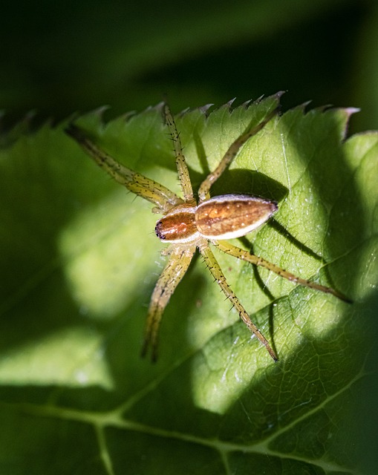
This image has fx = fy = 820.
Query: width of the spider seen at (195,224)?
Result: 0.024 m
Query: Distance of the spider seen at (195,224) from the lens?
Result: 0.081 m
